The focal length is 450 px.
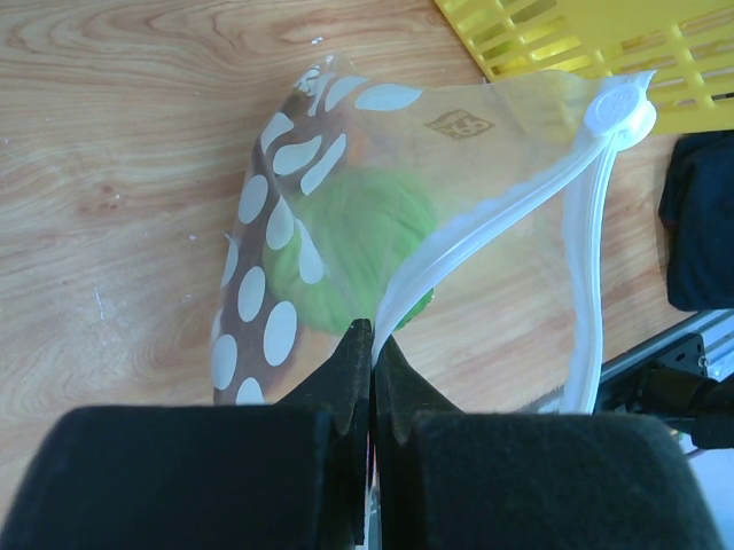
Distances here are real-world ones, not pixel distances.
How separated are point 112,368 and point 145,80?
7.37 inches

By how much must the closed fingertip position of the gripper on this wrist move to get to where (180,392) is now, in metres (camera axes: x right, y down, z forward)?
(-0.133, 0.060, 0.158)

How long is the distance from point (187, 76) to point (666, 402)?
0.521m

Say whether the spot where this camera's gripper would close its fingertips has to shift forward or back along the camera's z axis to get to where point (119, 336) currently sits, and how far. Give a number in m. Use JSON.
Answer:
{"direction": "forward", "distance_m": 0.141}

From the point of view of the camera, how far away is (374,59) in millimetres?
345

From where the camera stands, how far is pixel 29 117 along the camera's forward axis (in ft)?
0.860

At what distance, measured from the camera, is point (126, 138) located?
0.283 metres

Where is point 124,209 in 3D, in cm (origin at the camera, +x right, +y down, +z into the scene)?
(-16.0, -4.5, 28.5)

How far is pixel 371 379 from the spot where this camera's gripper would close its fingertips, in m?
0.052

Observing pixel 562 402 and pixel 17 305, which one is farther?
pixel 562 402

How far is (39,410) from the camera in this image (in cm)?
27.5

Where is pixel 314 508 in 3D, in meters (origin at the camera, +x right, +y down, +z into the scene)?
(-0.004, 0.017, 0.033)

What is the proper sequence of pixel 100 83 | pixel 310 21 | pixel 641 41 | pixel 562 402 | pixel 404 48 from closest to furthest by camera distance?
pixel 641 41 < pixel 100 83 < pixel 310 21 < pixel 404 48 < pixel 562 402

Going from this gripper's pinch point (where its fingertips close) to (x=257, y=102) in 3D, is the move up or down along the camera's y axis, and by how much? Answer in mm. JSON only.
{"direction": "up", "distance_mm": 143}

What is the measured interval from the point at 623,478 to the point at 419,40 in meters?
0.388

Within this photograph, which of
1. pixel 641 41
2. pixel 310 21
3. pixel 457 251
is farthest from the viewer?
pixel 310 21

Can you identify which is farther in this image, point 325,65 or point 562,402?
point 562,402

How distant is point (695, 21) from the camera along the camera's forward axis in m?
0.225

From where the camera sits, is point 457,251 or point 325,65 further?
point 325,65

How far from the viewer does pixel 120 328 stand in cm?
29.0

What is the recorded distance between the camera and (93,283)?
0.282 m

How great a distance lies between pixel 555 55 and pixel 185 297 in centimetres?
30.3

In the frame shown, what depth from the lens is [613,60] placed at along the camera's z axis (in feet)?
0.905

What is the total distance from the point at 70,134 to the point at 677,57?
0.357 m

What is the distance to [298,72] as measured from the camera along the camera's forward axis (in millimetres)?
323

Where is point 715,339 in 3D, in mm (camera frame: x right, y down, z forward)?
(421, 75, 546)

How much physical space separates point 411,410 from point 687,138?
566mm
